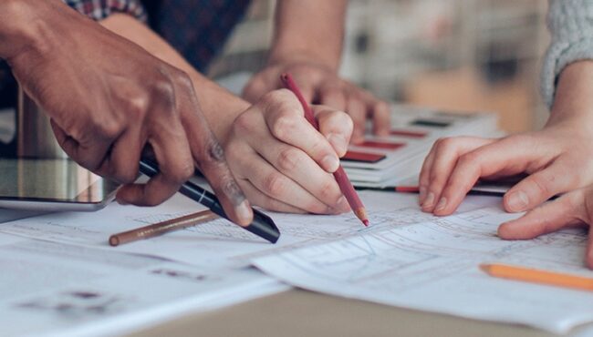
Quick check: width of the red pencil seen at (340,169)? 0.3 inches
